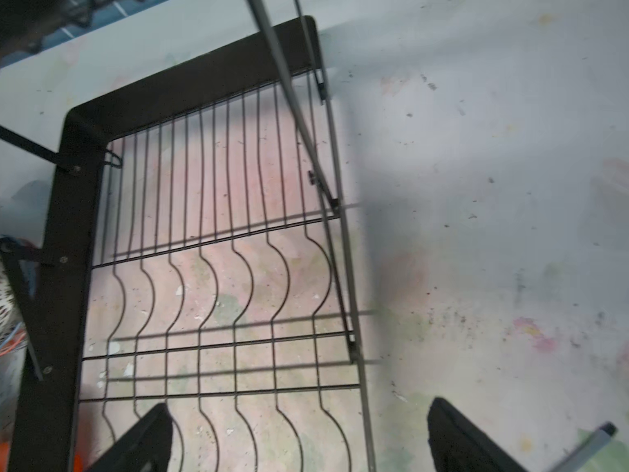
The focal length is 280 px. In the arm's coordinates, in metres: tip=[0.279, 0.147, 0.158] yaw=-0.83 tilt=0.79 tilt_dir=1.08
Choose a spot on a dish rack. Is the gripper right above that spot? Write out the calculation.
Dish rack: at (192, 305)
Spot straight below the gripper: (350, 369)
Offset right in the image ≈ -0.154 m
Offset up in the image ≈ 0.053 m
Image right, in the arm's axes = (cos(yaw), sin(yaw)) = (cos(-0.83), sin(-0.83)) = (0.675, -0.738)
Image up, in the arm's axes = (-sin(yaw), cos(yaw)) = (0.738, 0.675)
Move = offset right * image right + offset up * image up = -0.154 * (0.675, -0.738) + 0.053 * (0.738, 0.675) = (-0.065, 0.149) m
New position = tip + move = (0.279, 0.147) + (-0.065, 0.149) = (0.214, 0.296) m
Distance to move = sqrt((-0.065)^2 + 0.149^2) = 0.163 m
Lined up (within 0.02 m)? 0.163 >= 0.02, so no
